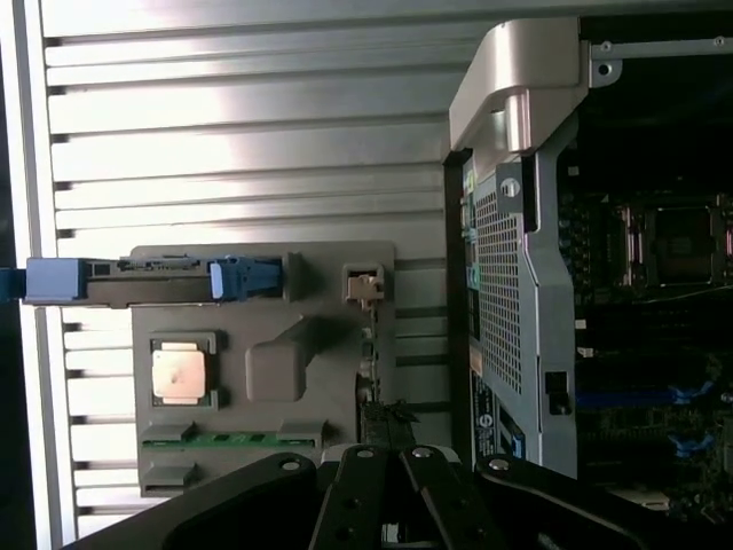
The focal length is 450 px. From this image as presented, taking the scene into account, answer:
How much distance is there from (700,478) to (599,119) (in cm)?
29.2

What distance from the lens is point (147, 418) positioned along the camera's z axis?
0.373m

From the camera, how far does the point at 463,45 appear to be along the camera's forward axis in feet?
1.181

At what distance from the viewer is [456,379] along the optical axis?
36.0 centimetres

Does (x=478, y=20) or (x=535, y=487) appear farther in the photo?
(x=478, y=20)

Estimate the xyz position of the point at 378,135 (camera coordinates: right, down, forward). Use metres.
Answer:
(0.010, -0.118, 0.368)

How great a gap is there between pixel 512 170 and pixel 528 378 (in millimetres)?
101

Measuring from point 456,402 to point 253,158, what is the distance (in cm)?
25.9

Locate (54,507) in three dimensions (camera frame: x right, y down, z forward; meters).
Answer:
(-0.268, 0.195, 0.384)

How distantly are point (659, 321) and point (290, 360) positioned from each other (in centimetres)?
29.0

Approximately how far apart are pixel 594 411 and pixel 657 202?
6.70 inches

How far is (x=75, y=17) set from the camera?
0.373 meters

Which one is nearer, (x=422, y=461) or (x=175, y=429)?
(x=422, y=461)

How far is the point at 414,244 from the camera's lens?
37.1cm

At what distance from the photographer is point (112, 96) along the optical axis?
1.228ft

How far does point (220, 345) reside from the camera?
370 mm

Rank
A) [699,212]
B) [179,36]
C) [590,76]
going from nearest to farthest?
[590,76], [699,212], [179,36]

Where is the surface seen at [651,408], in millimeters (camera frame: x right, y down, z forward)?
(225, 101, 352)

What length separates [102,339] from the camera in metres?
0.381

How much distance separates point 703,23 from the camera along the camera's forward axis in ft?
0.644

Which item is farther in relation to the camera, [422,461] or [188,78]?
[188,78]

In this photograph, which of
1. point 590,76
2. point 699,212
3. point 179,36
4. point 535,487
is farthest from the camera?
point 179,36

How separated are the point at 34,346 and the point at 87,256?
0.292ft
